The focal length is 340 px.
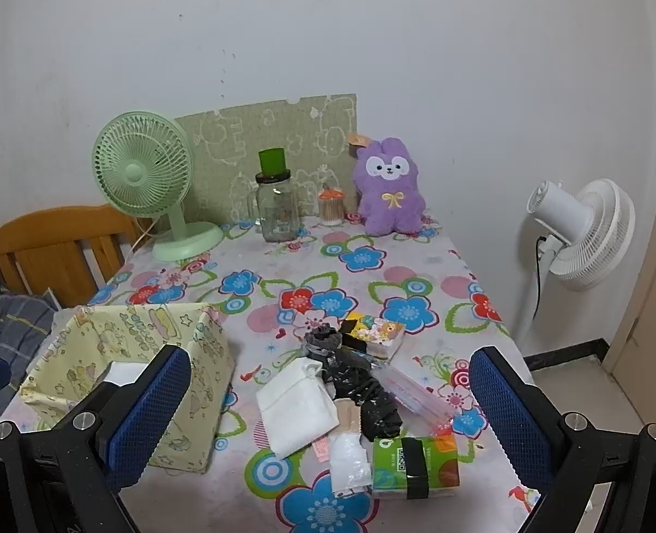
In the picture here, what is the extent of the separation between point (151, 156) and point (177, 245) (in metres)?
0.222

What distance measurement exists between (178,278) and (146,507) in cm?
44.9

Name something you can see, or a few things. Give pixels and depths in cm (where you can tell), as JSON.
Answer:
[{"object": "small clear white packet", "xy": [348, 466]}, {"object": "yellow fabric storage box", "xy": [136, 370]}, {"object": "white floor fan", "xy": [583, 234], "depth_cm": 60.7}, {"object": "green tissue pack", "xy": [414, 468], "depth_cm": 23.3}, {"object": "white folded cloth pouch", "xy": [296, 409], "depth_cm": 29.2}, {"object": "small colourful packet", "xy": [378, 335], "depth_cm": 38.3}]

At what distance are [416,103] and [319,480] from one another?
0.732 metres

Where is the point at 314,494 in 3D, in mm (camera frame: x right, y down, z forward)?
(-12, 197, 242)

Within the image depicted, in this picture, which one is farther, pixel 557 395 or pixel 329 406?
pixel 557 395

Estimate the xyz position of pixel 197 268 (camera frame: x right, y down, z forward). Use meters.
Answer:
(-0.255, 0.006, 0.625)

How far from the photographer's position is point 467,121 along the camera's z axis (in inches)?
27.36

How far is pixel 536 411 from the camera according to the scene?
0.231 feet

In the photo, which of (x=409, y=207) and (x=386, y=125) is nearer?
(x=409, y=207)

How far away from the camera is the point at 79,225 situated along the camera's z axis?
0.781m

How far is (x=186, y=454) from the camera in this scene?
240mm

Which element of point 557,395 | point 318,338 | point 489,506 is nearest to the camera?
point 489,506

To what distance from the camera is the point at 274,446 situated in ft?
0.905

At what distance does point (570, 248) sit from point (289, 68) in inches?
30.26

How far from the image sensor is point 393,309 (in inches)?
18.19

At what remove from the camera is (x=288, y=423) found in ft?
0.940

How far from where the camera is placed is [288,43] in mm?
615
